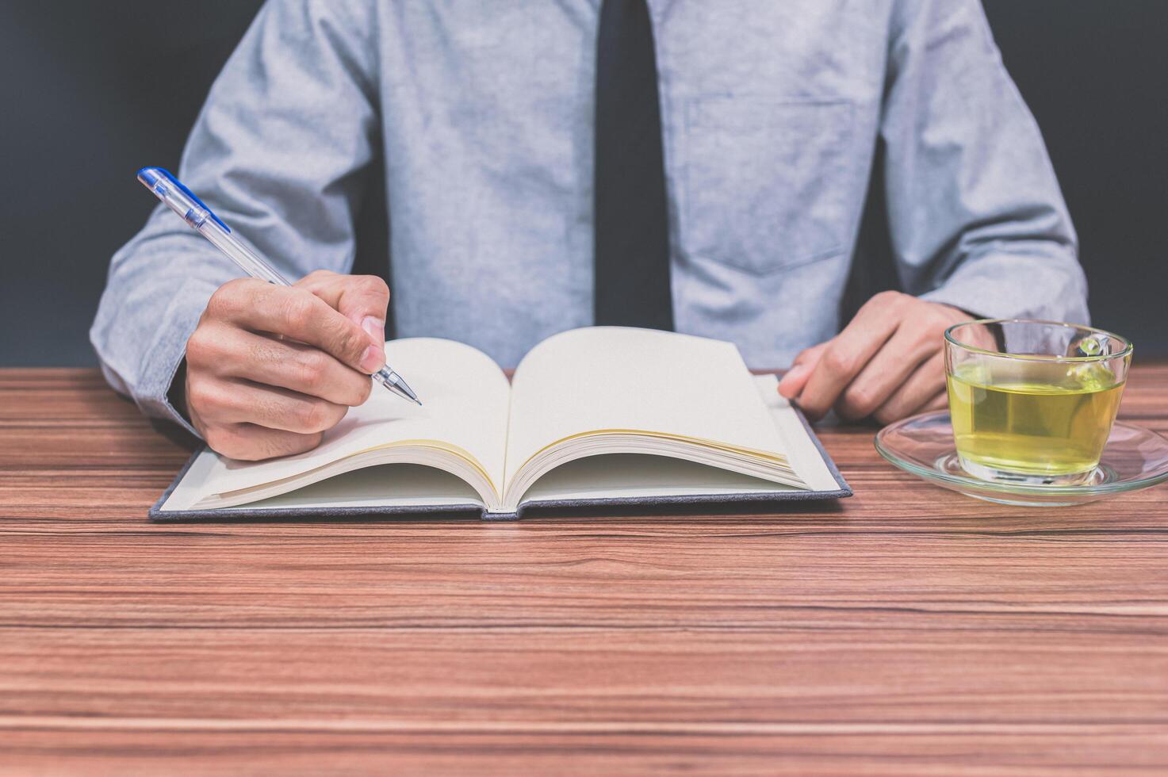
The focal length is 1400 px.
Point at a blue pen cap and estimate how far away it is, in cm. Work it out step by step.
Pixel: (178, 197)
Edges: (140, 170), (229, 231)
Apparent size = √((229 - 140)² + (231 - 170)²) = 108 px
Physical size ≈ 4.7 cm
Distance from the camera = focal length × physical size / apparent size = 1400 × 4.7 / 108 = 60.9 cm
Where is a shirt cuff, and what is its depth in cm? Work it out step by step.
Pixel: (170, 353)
Edges: (153, 415), (192, 279)
Apparent size = √((192 - 153)² + (415 - 279)²) = 141 px
Physical size ≈ 6.4 cm
Distance from the camera = focal length × physical size / apparent size = 1400 × 6.4 / 141 = 63.5 cm
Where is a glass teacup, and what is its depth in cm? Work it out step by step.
Pixel: (1034, 399)
Edges: (950, 401), (1123, 392)
Apparent size = √((1123 - 950)² + (401 - 392)²) = 173 px
Physical size ≈ 7.0 cm
Distance from the camera = focal length × physical size / apparent size = 1400 × 7.0 / 173 = 56.6 cm
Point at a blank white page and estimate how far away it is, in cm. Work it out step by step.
Pixel: (400, 419)
Edges: (192, 485), (505, 382)
Apparent size = √((505 - 192)² + (485 - 382)²) = 330 px
Physical size ≈ 14.0 cm
Distance from the camera = focal length × physical size / apparent size = 1400 × 14.0 / 330 = 59.4 cm
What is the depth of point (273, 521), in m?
0.56
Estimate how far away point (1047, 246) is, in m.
0.82
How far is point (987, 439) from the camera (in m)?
0.57
